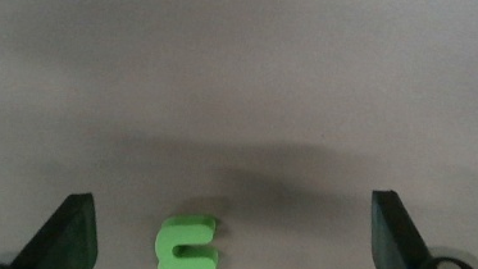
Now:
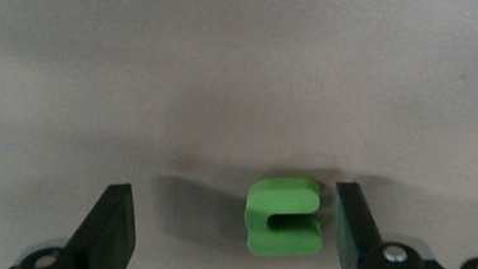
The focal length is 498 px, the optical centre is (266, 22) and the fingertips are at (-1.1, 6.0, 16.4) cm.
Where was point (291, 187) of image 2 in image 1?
[192, 223]
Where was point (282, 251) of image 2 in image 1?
out of view
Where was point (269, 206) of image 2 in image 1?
[175, 238]
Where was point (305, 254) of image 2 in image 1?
out of view
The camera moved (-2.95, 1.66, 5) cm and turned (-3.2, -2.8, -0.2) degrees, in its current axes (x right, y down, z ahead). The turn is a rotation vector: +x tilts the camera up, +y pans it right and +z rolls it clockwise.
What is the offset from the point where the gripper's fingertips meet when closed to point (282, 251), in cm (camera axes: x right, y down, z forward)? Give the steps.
Match in image 1: out of view, so can't triangulate
Estimated depth ~ 15.6 cm
Right of the camera = (x - centre x) * depth / focal length = (282 - 266) * 15.6 / 498 = 0.5 cm
Down from the camera = (y - centre y) * depth / focal length = (251 - 22) * 15.6 / 498 = 7.2 cm
Offset = (right, down, depth) - fingertips = (0.5, 7.2, 15.6) - (-1.1, 6.0, 16.4) = (1.6, 1.2, -0.8) cm
Between the fingers? maybe
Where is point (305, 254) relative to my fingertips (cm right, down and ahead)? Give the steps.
Match in image 1: out of view, so can't triangulate
Estimated depth ~ 15.6 cm
Right of the camera = (x - centre x) * depth / focal length = (305 - 266) * 15.6 / 498 = 1.2 cm
Down from the camera = (y - centre y) * depth / focal length = (254 - 22) * 15.6 / 498 = 7.3 cm
Offset = (right, down, depth) - fingertips = (1.2, 7.3, 15.6) - (-1.1, 6.0, 16.4) = (2.3, 1.3, -0.8) cm
Between the fingers? maybe
